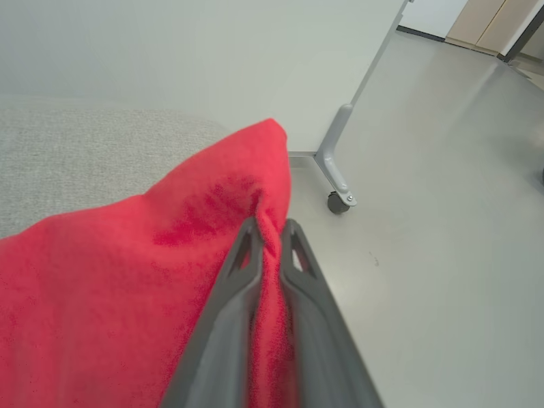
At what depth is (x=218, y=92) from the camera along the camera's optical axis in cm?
71.1

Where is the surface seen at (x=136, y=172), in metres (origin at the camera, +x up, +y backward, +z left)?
(0.028, -0.301, 0.123)

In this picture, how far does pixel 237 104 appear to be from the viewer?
755 mm

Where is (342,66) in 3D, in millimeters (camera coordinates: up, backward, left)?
(326, -800, -166)

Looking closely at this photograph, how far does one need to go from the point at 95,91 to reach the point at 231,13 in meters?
0.29

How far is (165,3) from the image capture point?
55.2cm

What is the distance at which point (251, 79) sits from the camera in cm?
72.2

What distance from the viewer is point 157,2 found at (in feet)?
1.79

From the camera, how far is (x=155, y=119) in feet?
1.26

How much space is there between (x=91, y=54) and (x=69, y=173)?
0.40 m

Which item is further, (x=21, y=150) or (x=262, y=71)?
(x=262, y=71)

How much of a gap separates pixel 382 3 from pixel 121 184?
0.70m

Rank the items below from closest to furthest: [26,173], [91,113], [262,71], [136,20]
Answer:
[26,173], [91,113], [136,20], [262,71]

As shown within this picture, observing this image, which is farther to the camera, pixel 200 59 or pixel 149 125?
pixel 200 59

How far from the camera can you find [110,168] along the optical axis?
0.29 meters

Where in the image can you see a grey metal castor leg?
(332, 158)

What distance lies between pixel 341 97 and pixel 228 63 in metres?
0.33

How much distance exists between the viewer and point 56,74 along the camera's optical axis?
0.56 meters
